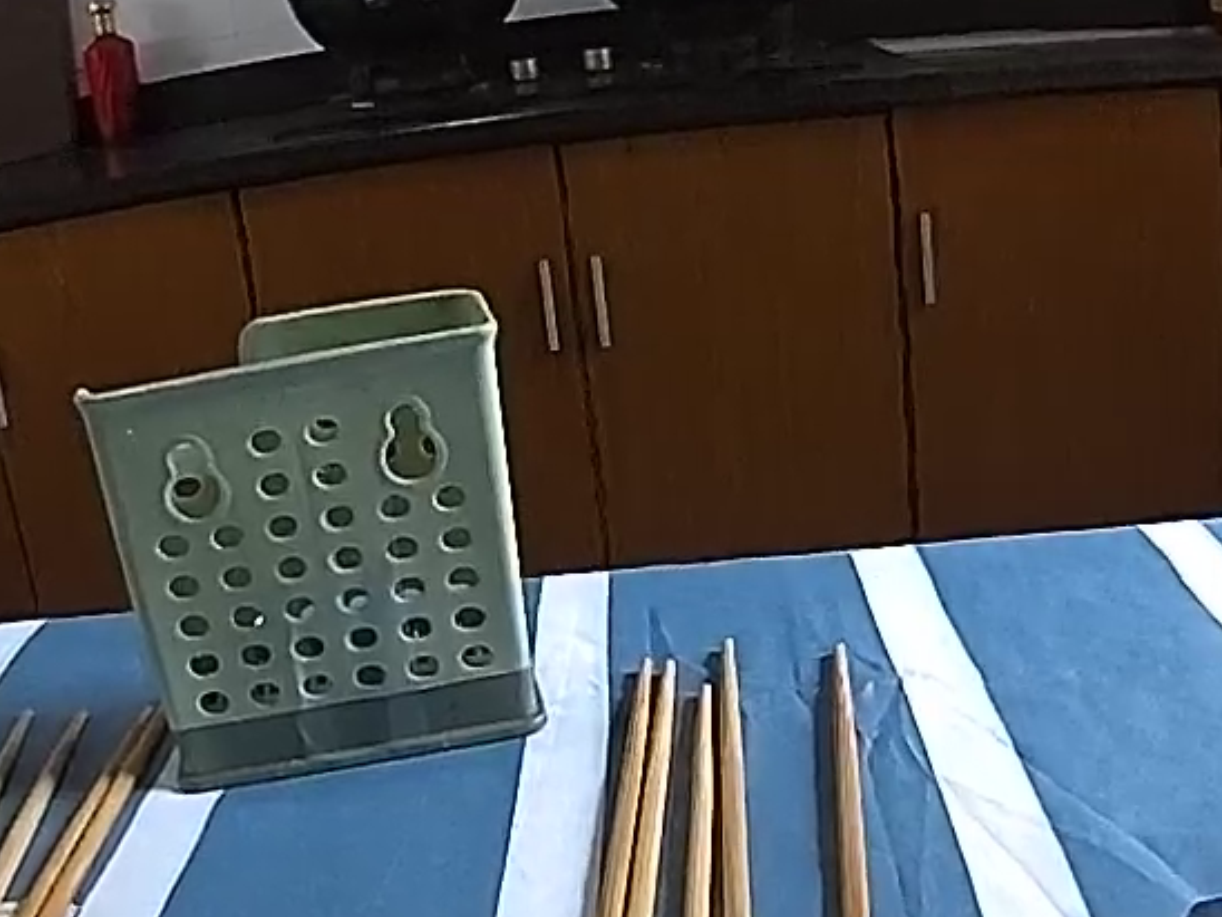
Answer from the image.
(1) Would the small grey perforated holder go between two walls 80 millimetres apart?
Solution: Nope.
(2) how far is it the chopstick at (x=844, y=721) to the small grey perforated holder at (x=311, y=512)
(Unit: millimeters)
Solution: 185
